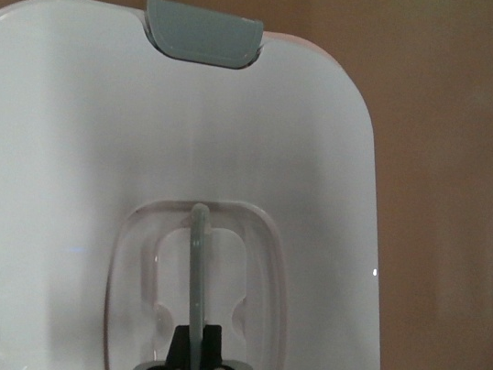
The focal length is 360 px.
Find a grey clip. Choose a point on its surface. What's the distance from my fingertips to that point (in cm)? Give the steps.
Where the fingertips would meet: pixel (196, 346), depth ≈ 16.4 cm
Grey clip: pixel (191, 34), depth ≈ 19.9 cm
Forward = object depth - fingertip depth = 19.9 - 16.4 = 3.5 cm
Right of the fingertips ≈ -0.5 cm
Down from the fingertips ≈ -16.3 cm
Total distance = √(forward² + right² + down²) = √(3.5² + (-0.5)² + (-16.3)²) = 16.7 cm
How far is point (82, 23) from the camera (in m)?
0.179
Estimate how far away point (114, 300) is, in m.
0.188
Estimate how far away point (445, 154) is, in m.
0.442
